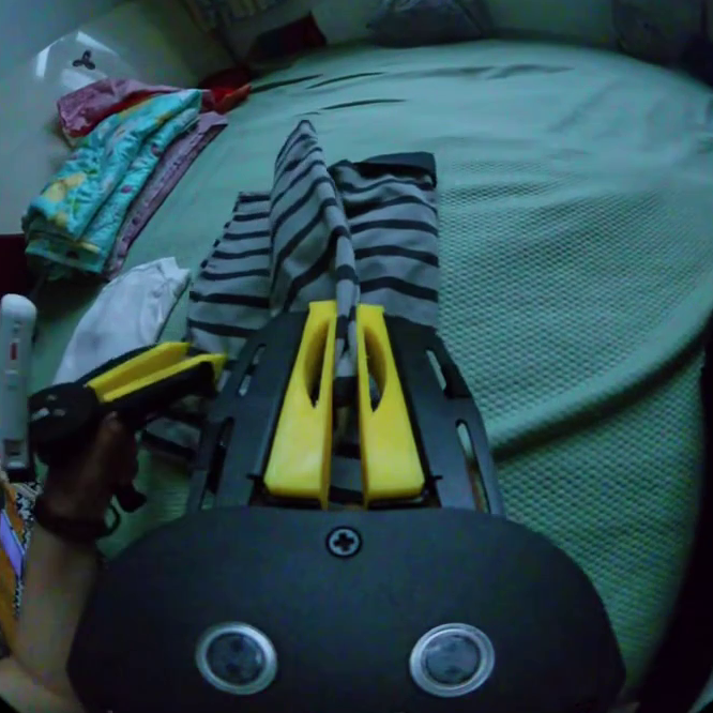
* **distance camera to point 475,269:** 24.0cm
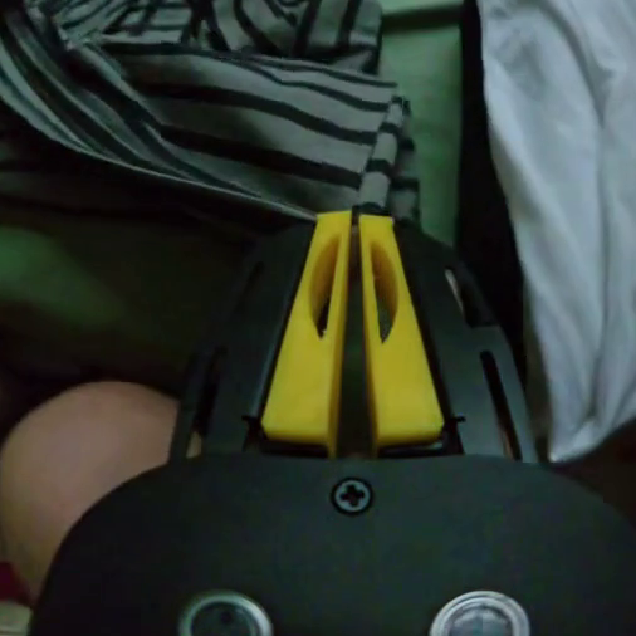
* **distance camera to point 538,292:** 9.5cm
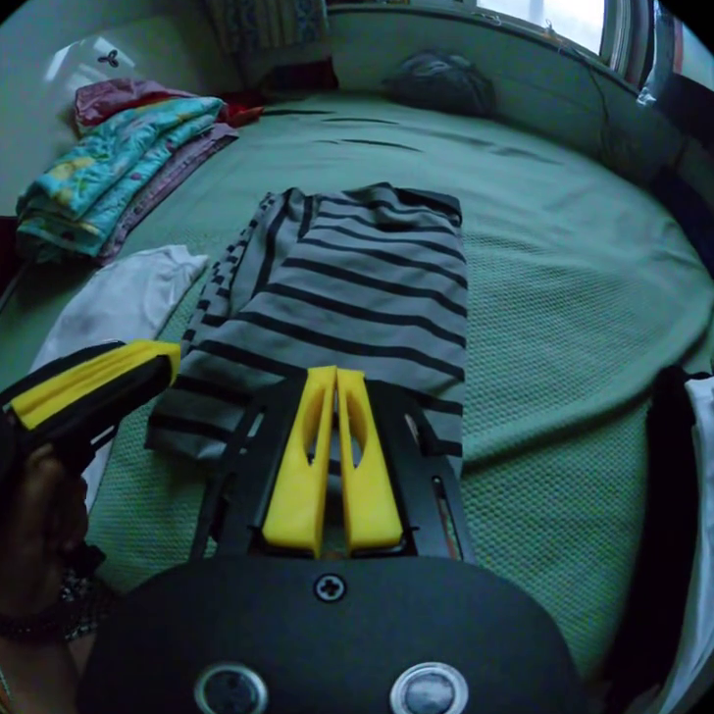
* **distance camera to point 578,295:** 27.8cm
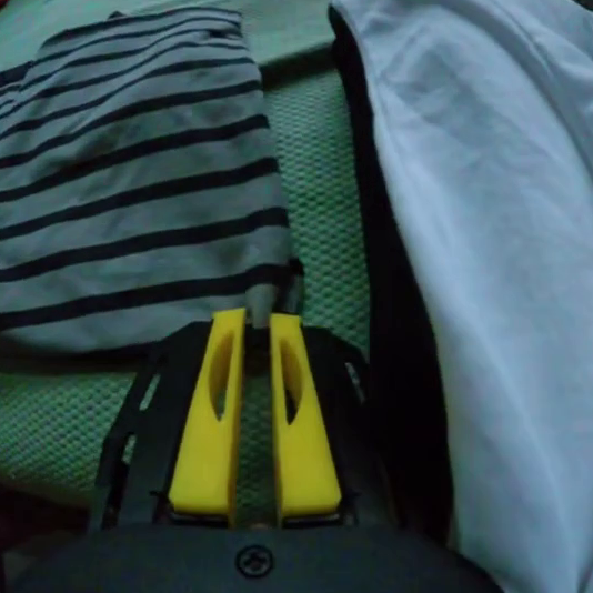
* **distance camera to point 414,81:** 8.4cm
